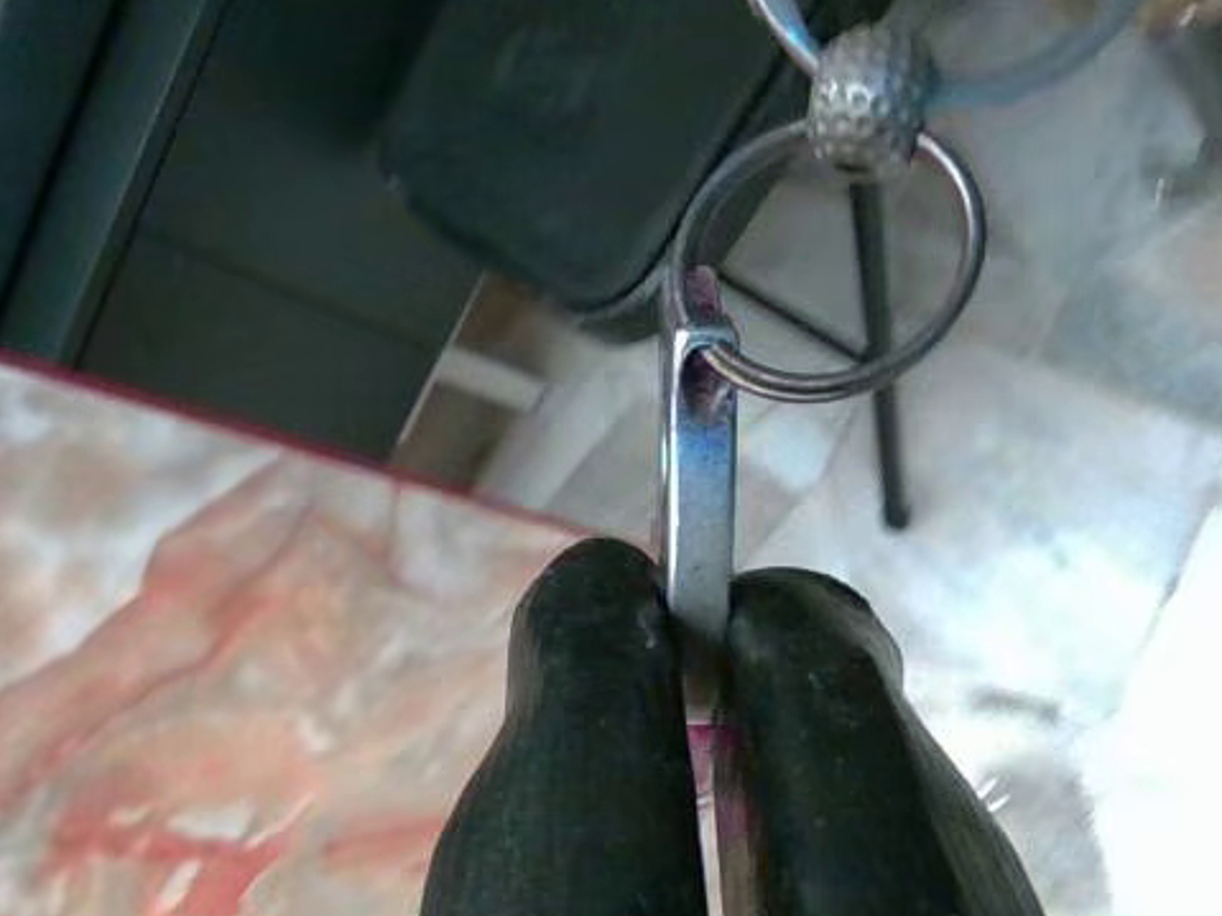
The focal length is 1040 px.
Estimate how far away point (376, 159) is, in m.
0.865
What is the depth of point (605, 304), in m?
0.702
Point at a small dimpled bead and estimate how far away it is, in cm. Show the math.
Location: (873, 80)
Opposite edges: (811, 88), (923, 113)
Size in pixels = sqrt((923 - 811)**2 + (113 - 88)**2) = 115 px
Real size ~ 1.1 cm
Distance from the camera = focal length * real size / size in pixels = 1040 * 1.1 / 115 = 9.9 cm
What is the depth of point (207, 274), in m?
0.830
